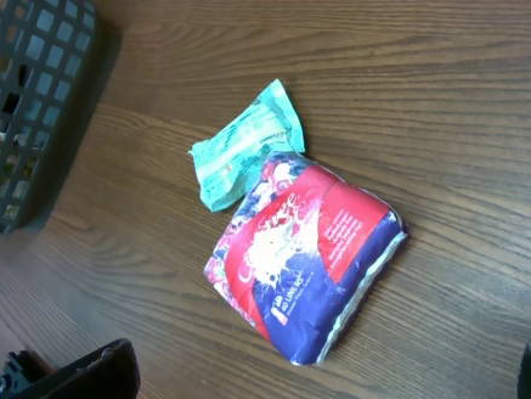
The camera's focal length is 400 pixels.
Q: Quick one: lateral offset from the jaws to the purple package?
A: left 0.010 meters
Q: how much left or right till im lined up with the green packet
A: left 0.057 meters
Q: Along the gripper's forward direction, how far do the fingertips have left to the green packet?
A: 0.286 meters
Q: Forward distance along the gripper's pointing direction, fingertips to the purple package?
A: 0.181 meters
